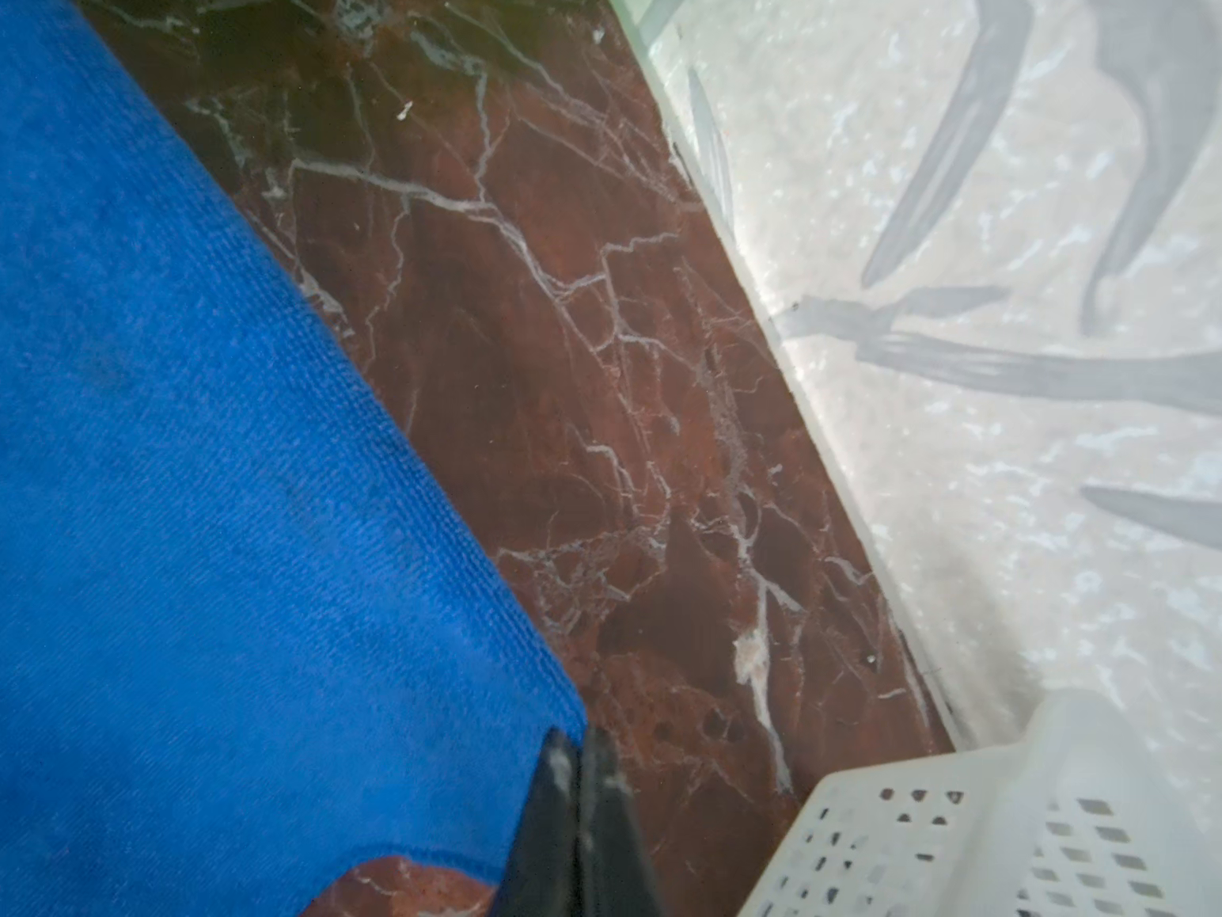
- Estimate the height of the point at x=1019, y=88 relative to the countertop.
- 12.8 centimetres
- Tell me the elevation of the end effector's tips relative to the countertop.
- 10.5 centimetres
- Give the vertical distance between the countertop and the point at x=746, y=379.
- 0.0 centimetres
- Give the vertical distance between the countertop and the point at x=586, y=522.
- 0.0 centimetres
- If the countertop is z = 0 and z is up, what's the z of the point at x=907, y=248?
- 6.6 centimetres
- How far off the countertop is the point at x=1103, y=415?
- 10.4 centimetres
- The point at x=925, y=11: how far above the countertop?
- 11.3 centimetres
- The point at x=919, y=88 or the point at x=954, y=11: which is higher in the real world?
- the point at x=954, y=11
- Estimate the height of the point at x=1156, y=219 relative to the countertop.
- 14.4 centimetres
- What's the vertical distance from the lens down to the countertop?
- 20.1 centimetres
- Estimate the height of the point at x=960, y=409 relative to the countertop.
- 5.6 centimetres
